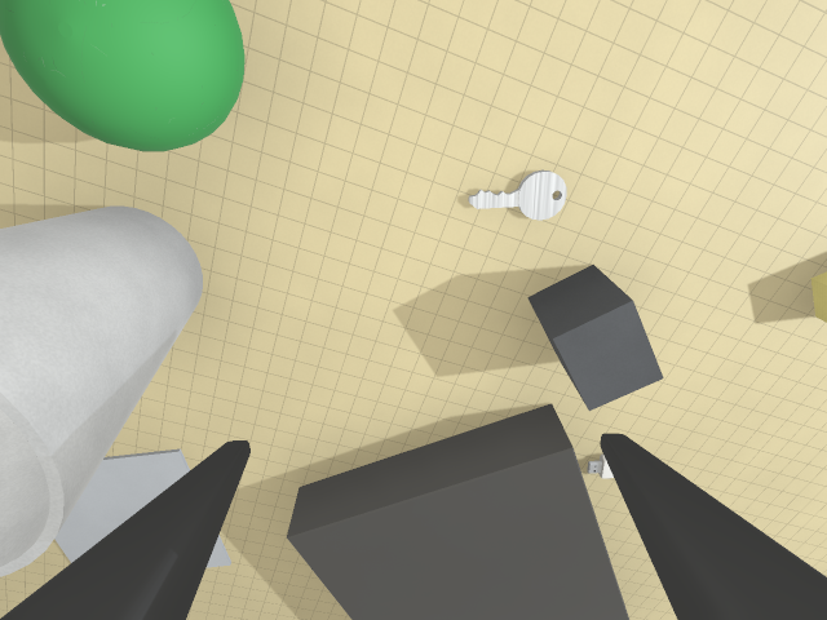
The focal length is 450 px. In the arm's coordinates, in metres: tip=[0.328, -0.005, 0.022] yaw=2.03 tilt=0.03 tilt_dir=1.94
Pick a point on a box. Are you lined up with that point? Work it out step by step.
Box: pixel (463, 530)
Spot straight below the gripper: (412, 276)
Offset right in the image: about 0.022 m
Offset up in the image: about -0.124 m
Image right, in the arm's axes = (cos(yaw), sin(yaw)) = (cos(2.03), sin(2.03)) = (-0.443, 0.896)
Image up, in the arm's axes = (-sin(yaw), cos(yaw)) = (-0.896, -0.443)
Move = offset right * image right + offset up * image up = 0.022 * (-0.443, 0.896) + (-0.124) * (-0.896, -0.443) = (0.101, 0.075) m
Target = tip + move = (0.328, -0.005) + (0.101, 0.075) = (0.429, 0.070) m
Distance to move = sqrt(0.101^2 + 0.075^2) = 0.126 m
Lined up (within 0.02 m)? 0.126 >= 0.02, so no
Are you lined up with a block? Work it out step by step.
Block: pixel (596, 336)
Spot straight below the gripper: (412, 276)
Offset right in the image: about 0.070 m
Offset up in the image: about -0.012 m
Image right, in the arm's axes = (cos(yaw), sin(yaw)) = (cos(2.03), sin(2.03)) = (-0.443, 0.896)
Image up, in the arm's axes = (-sin(yaw), cos(yaw)) = (-0.896, -0.443)
Move = offset right * image right + offset up * image up = 0.070 * (-0.443, 0.896) + (-0.012) * (-0.896, -0.443) = (-0.020, 0.068) m
Target = tip + move = (0.328, -0.005) + (-0.020, 0.068) = (0.308, 0.063) m
Distance to move = sqrt((-0.020)^2 + 0.068^2) = 0.071 m
Lined up (within 0.02 m)? 0.071 >= 0.02, so no
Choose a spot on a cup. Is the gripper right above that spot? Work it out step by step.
Cup: pixel (79, 354)
Spot straight below the gripper: (412, 276)
Offset right in the image: about -0.084 m
Offset up in the image: about 0.018 m (as if seen from straight overhead; perspective puts the point's pixel below the landing spot)
Image right, in the arm's axes = (cos(yaw), sin(yaw)) = (cos(2.03), sin(2.03)) = (-0.443, 0.896)
Image up, in the arm's axes = (-sin(yaw), cos(yaw)) = (-0.896, -0.443)
Move = offset right * image right + offset up * image up = -0.084 * (-0.443, 0.896) + 0.018 * (-0.896, -0.443) = (0.021, -0.083) m
Target = tip + move = (0.328, -0.005) + (0.021, -0.083) = (0.349, -0.088) m
Distance to move = sqrt(0.021^2 + (-0.083)^2) = 0.086 m
Lined up (within 0.02 m)? 0.086 >= 0.02, so no
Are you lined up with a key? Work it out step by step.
Key: pixel (527, 196)
Spot straight below the gripper: (412, 276)
Offset right in the image: about 0.048 m
Offset up in the image: about 0.034 m
Image right, in the arm's axes = (cos(yaw), sin(yaw)) = (cos(2.03), sin(2.03)) = (-0.443, 0.896)
Image up, in the arm's axes = (-sin(yaw), cos(yaw)) = (-0.896, -0.443)
Move = offset right * image right + offset up * image up = 0.048 * (-0.443, 0.896) + 0.034 * (-0.896, -0.443) = (-0.052, 0.028) m
Target = tip + move = (0.328, -0.005) + (-0.052, 0.028) = (0.276, 0.023) m
Distance to move = sqrt((-0.052)^2 + 0.028^2) = 0.059 m
Lined up (within 0.02 m)? 0.059 >= 0.02, so no
